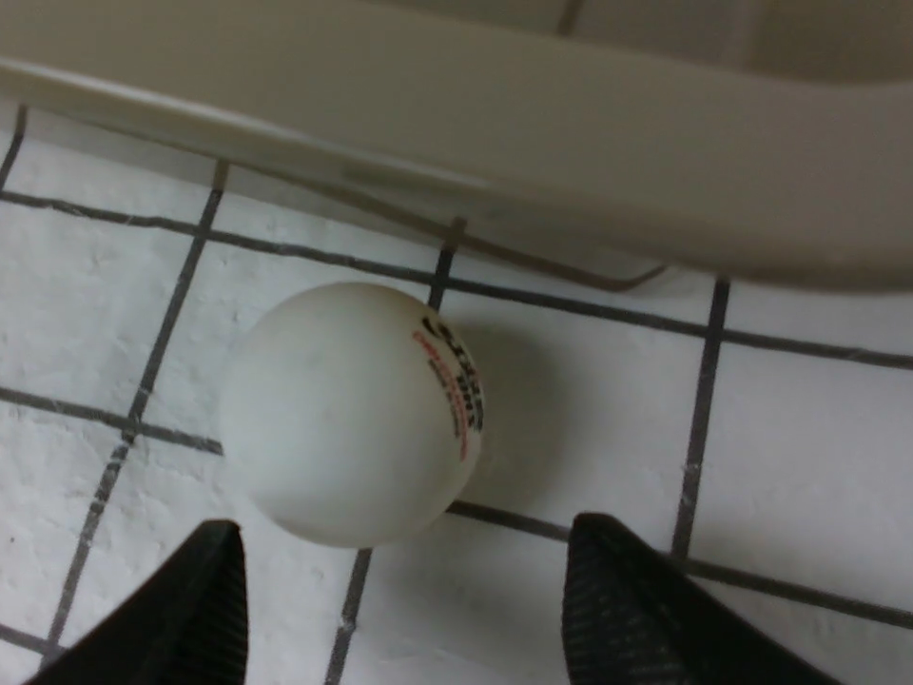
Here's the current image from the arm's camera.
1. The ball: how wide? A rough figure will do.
4 cm.
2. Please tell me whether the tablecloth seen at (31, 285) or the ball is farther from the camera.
The tablecloth.
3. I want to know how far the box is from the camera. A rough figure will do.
6 cm.
